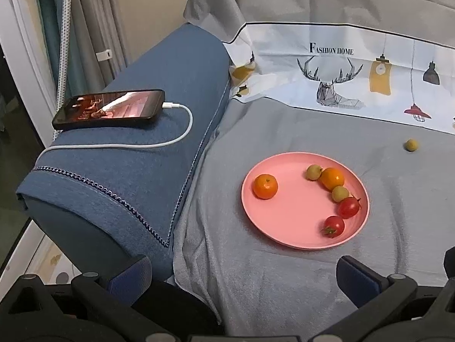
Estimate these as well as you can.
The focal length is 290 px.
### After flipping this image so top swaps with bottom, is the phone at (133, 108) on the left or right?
left

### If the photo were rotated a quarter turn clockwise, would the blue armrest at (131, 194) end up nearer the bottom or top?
top

